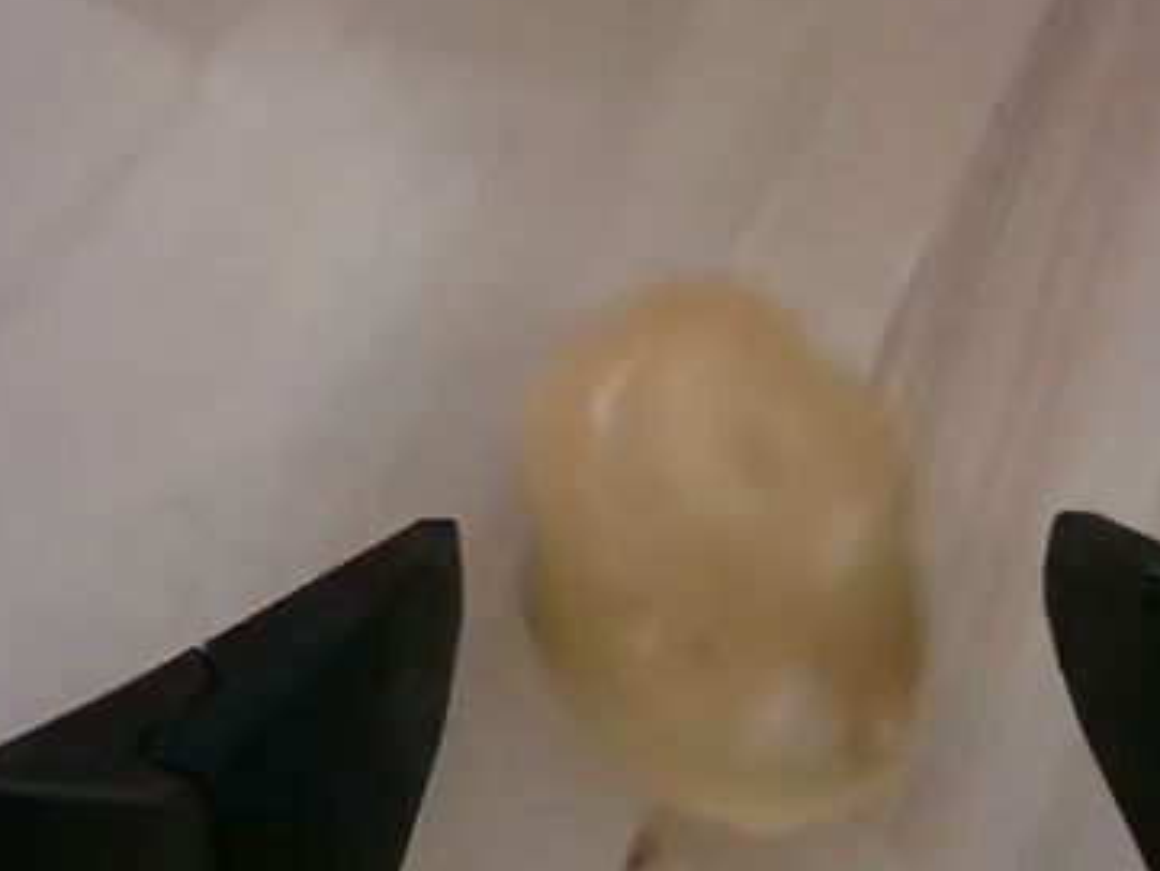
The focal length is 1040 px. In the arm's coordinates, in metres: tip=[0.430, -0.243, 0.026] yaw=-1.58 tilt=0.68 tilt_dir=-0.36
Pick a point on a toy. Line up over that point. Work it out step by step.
Toy: at (721, 551)
Where the gripper would land: (732, 564)
Error right in the image ≈ -0.004 m
Error up in the image ≈ 0.000 m
Image right, in the arm's axes = (cos(yaw), sin(yaw)) = (cos(-1.58), sin(-1.58)) = (-0.009, -1.000)
Image up, in the arm's axes = (-sin(yaw), cos(yaw)) = (1.000, -0.009)
Move = error right × image right + error up × image up = -0.004 × (-0.009, -1.000) + 0.000 × (1.000, -0.009) = (0.000, 0.004) m
Goal = tip + move = (0.430, -0.243) + (0.000, 0.004) = (0.430, -0.239) m
Distance to move = √(0.000² + 0.004²) = 0.004 m
Lined up already (within 0.02 m)? 0.004 < 0.02, so yes
